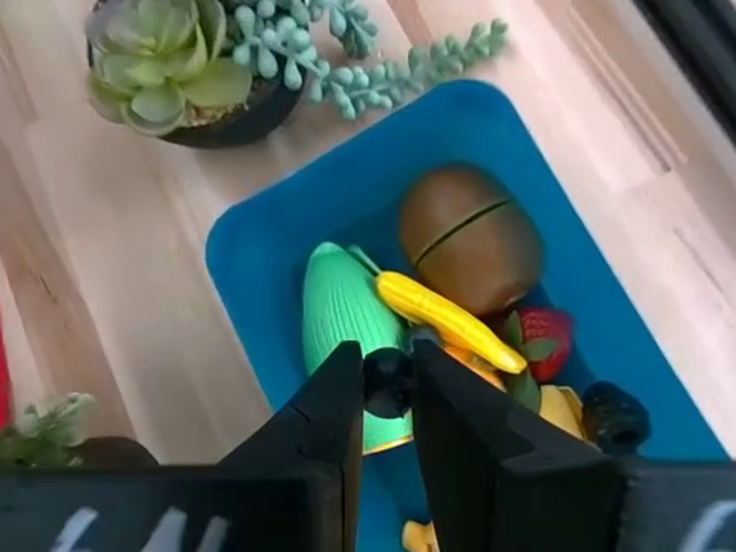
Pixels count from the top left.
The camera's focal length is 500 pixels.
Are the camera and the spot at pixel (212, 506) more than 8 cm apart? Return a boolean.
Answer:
False
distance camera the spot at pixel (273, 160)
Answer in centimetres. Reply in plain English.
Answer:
The camera is separated from the spot at pixel (273, 160) by 26 cm.
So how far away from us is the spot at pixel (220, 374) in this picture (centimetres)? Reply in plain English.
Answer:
The spot at pixel (220, 374) sits 25 cm from the camera.
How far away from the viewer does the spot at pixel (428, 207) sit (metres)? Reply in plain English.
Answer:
The spot at pixel (428, 207) has a depth from the camera of 0.20 m.
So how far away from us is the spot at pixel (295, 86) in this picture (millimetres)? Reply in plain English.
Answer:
The spot at pixel (295, 86) lies at roughly 207 mm from the camera.
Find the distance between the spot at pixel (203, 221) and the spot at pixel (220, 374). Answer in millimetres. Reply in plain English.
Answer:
The 3D distance between the spot at pixel (203, 221) and the spot at pixel (220, 374) comes to 83 mm.
